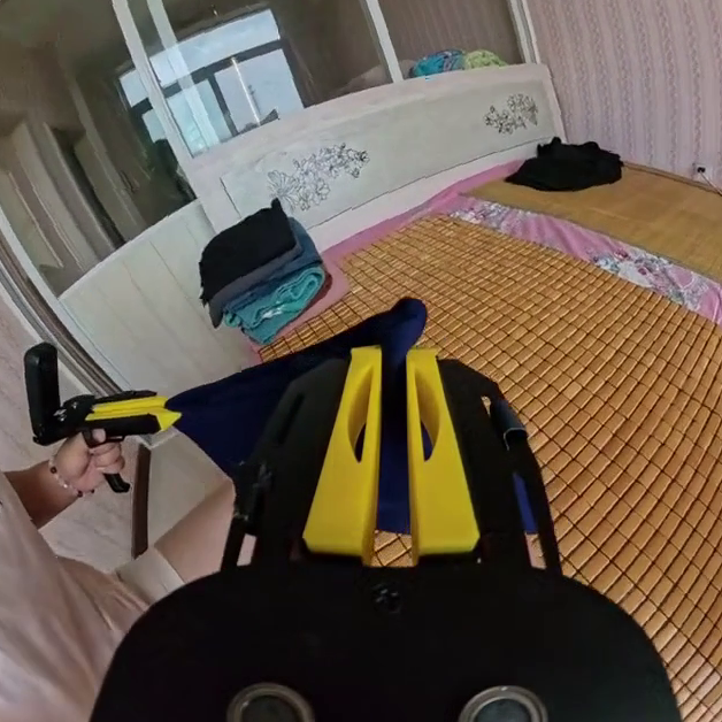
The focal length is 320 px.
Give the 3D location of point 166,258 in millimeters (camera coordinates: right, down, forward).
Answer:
(-820, -416, 1184)

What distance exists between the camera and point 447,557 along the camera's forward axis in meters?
0.057

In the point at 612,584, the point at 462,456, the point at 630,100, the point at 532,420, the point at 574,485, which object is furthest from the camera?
the point at 630,100

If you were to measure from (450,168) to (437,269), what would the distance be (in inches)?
28.02

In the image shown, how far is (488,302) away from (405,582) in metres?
0.780

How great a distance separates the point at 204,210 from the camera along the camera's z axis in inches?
42.30

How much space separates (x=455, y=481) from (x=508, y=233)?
1076mm

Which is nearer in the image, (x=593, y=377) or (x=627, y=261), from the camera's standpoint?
(x=593, y=377)

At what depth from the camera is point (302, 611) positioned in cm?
4.4

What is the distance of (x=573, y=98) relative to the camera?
1.147 meters

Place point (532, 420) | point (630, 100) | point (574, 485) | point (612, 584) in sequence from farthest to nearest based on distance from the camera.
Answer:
point (630, 100) > point (532, 420) > point (574, 485) > point (612, 584)

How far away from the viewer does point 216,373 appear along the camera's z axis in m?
1.488

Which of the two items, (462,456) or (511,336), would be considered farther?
(511,336)

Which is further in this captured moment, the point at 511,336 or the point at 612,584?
the point at 511,336

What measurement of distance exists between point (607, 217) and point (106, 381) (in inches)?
86.59

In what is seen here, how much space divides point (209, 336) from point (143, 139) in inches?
34.76

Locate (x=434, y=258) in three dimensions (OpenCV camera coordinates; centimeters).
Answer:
(22.7, -32.5, 97.1)

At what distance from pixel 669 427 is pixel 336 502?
1.988 feet

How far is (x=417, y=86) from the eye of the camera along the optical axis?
105.9cm

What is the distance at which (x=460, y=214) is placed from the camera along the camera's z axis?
1.136m

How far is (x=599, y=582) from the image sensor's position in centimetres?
29.2

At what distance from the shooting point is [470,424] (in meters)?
0.082

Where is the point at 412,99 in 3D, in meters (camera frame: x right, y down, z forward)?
(0.191, -1.095, 1.080)
